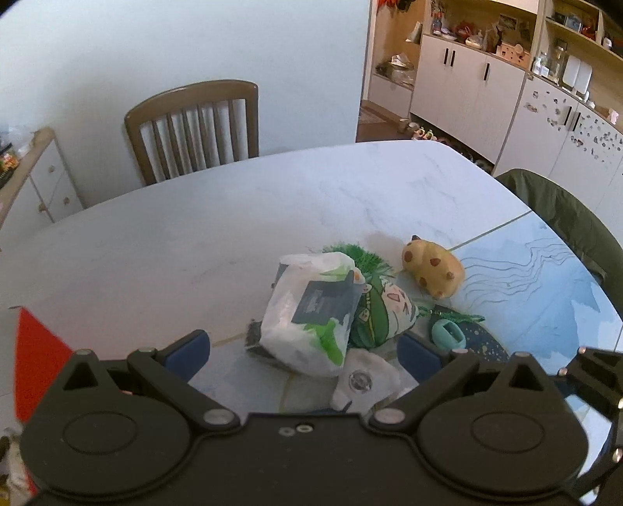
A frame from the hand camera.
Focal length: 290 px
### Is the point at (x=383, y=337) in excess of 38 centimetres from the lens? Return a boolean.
false

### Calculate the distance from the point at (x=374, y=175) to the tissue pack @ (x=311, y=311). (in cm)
31.1 centimetres

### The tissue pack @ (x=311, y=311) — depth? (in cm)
20.7 centimetres

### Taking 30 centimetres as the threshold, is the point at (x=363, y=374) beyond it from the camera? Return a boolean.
false

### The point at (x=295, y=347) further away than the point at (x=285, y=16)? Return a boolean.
false

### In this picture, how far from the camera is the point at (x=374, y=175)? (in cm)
44.0 centimetres

